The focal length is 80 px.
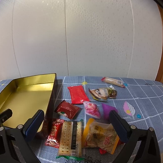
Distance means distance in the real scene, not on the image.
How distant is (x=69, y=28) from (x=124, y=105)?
16.74 inches

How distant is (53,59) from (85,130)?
0.392 m

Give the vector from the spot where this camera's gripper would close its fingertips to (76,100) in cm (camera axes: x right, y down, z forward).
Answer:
(-0.8, 1.5, 11.6)

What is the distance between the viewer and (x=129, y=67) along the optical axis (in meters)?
0.426

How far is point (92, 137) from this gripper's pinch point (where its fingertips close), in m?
0.081

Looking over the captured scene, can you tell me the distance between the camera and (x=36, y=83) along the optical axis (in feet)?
1.130

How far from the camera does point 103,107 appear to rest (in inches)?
7.89

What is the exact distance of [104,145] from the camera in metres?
0.106

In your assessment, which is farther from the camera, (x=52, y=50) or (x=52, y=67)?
(x=52, y=67)

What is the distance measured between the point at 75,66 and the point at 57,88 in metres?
0.174

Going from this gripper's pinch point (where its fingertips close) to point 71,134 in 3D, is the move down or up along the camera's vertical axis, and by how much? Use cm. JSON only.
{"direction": "down", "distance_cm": 7.2}

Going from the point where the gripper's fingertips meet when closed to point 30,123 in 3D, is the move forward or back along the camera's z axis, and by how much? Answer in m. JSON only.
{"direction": "back", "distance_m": 0.067}

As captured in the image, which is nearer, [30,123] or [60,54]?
[30,123]

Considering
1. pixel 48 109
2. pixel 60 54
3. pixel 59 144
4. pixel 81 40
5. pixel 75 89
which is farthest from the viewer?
pixel 60 54

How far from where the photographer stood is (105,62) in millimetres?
420

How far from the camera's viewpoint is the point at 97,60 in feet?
1.360

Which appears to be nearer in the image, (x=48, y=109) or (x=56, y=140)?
(x=56, y=140)

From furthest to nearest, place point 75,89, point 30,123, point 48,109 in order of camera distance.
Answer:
1. point 75,89
2. point 48,109
3. point 30,123

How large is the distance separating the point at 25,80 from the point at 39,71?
0.135 metres

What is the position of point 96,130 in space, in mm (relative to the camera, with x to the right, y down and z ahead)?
(33, 100, 134)

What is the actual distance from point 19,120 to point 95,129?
23.4 centimetres

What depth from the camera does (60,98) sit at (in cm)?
26.8

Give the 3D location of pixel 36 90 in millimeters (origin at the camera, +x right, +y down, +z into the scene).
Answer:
(-202, 38, 303)

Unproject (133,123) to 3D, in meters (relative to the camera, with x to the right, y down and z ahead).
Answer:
(0.161, 0.121, 0.167)

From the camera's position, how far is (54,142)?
0.120 m

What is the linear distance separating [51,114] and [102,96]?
0.542 ft

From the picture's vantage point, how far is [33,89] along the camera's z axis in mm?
310
